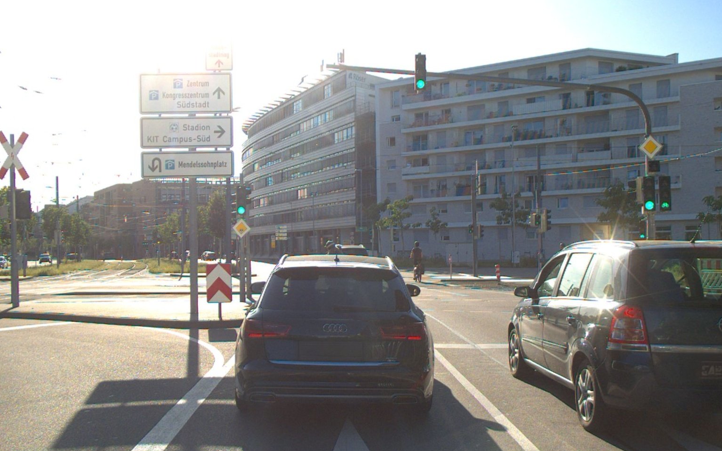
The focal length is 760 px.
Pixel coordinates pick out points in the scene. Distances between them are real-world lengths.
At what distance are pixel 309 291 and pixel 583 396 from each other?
3463 mm

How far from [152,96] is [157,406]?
10.3 metres

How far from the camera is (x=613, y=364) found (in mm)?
6091

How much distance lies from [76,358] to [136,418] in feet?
14.9

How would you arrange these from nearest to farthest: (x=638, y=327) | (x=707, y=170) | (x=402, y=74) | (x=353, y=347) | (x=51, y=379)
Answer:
(x=638, y=327), (x=353, y=347), (x=51, y=379), (x=402, y=74), (x=707, y=170)

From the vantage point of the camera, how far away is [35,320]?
58.3ft

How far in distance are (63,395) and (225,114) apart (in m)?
9.61

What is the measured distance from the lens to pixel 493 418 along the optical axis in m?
6.88

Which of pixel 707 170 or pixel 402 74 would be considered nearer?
pixel 402 74

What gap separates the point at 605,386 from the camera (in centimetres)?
642

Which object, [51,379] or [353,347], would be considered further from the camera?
[51,379]

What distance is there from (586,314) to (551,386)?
195 cm

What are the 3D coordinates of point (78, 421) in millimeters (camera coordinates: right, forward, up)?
(-2581, 6901, -1703)

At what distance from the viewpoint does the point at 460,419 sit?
6.91m

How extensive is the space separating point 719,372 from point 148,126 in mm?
13286

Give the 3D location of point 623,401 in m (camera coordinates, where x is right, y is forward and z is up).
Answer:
(2.09, 6.07, -1.34)

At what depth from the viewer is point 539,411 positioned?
7.30 meters

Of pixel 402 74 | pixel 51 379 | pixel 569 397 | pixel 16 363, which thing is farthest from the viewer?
pixel 402 74

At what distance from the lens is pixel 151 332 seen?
545 inches

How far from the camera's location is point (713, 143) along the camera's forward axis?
246ft

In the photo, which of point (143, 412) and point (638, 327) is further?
point (143, 412)

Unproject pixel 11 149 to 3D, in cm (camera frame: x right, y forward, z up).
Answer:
(-928, 2018, 191)

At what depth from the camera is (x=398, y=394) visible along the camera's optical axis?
6180 millimetres
